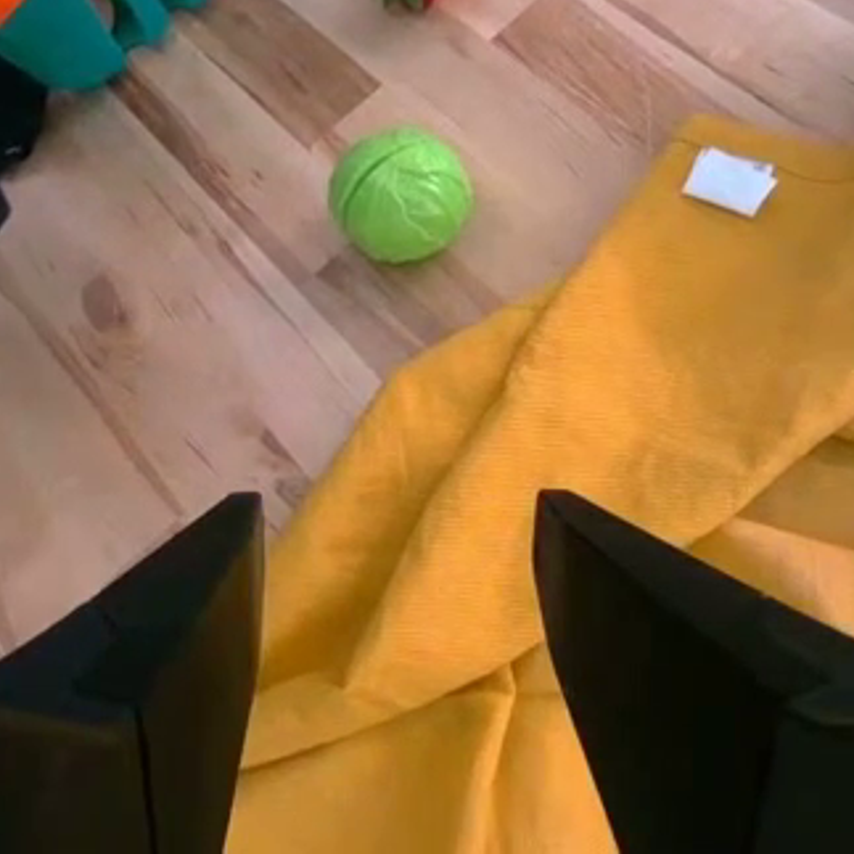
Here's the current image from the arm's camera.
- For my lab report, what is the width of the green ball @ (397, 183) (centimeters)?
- around 4.9cm
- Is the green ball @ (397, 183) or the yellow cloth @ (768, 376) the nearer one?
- the yellow cloth
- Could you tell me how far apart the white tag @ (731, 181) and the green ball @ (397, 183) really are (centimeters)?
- around 11.3cm
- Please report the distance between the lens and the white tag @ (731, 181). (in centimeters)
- around 29.2cm
